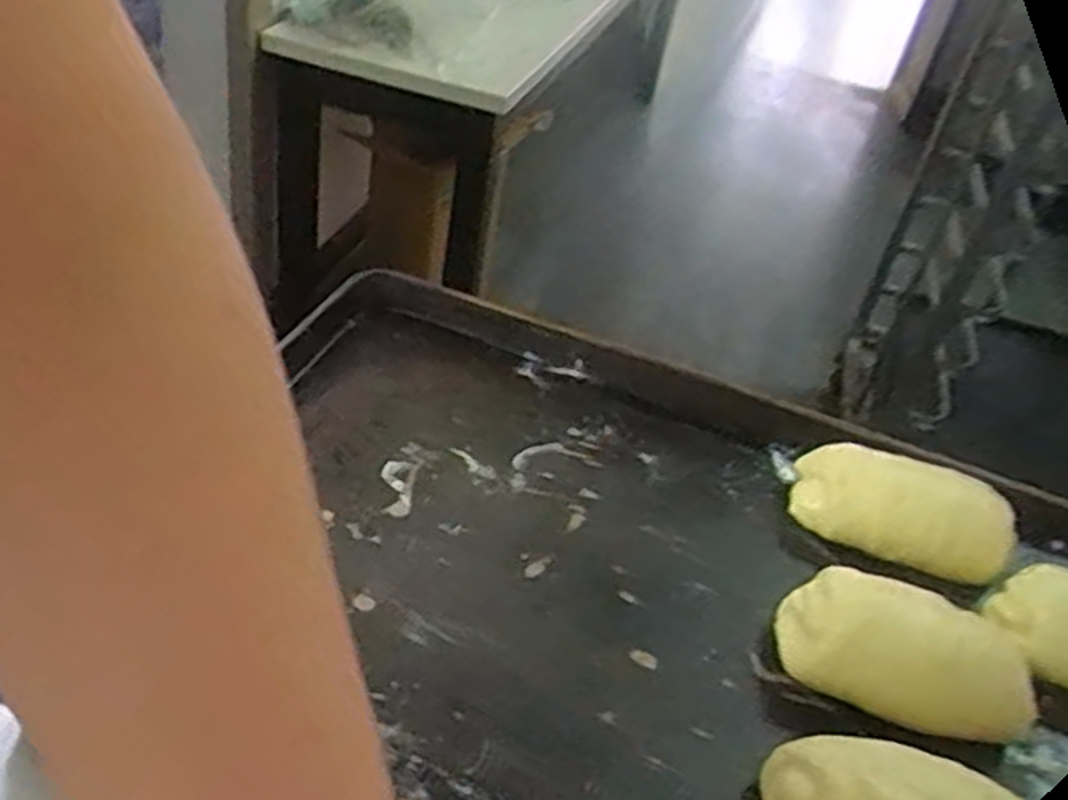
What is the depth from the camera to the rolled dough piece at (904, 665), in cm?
50.9
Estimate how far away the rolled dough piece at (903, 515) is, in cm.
60.1
